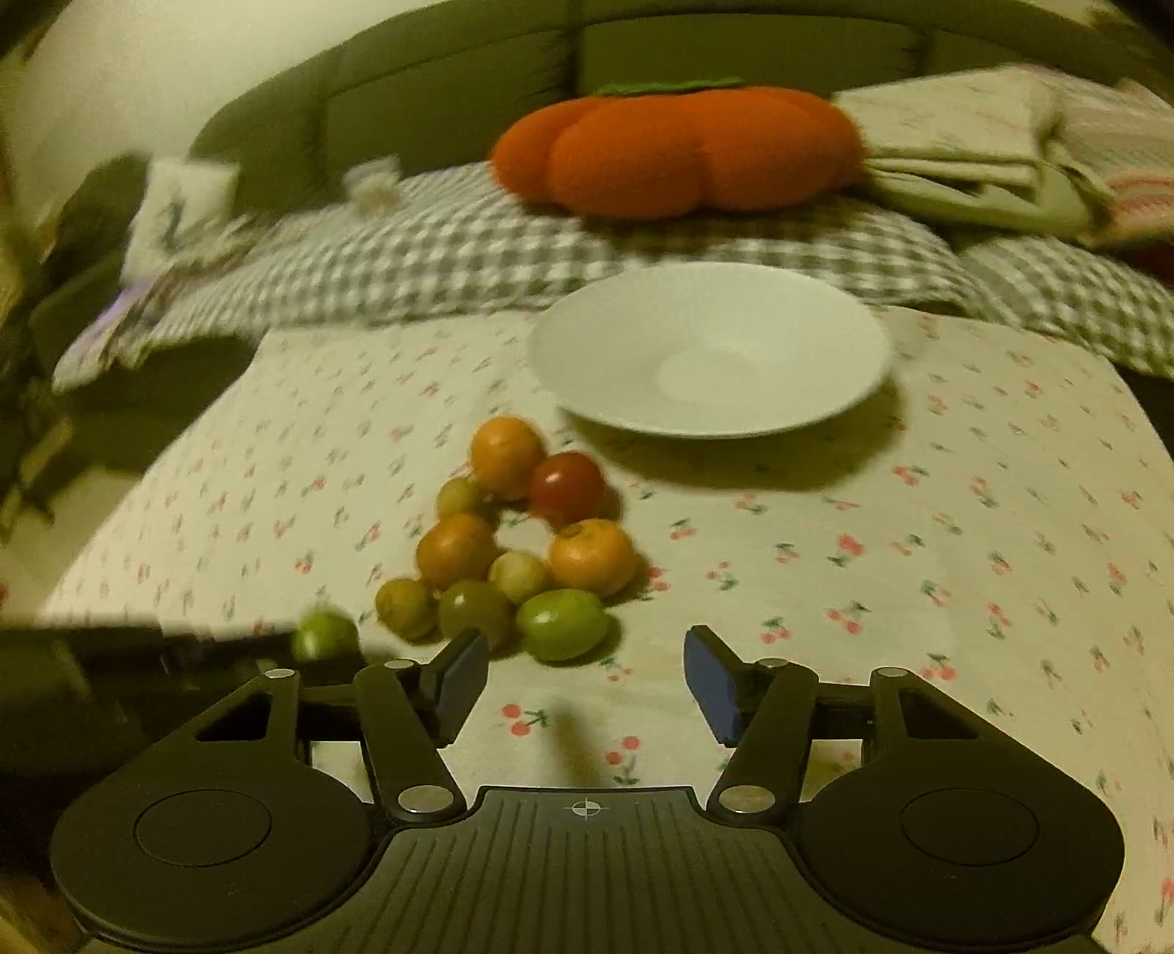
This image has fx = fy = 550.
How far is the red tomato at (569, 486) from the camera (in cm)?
24.7
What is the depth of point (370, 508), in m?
0.293
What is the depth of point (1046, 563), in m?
0.189
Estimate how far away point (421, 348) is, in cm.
43.0
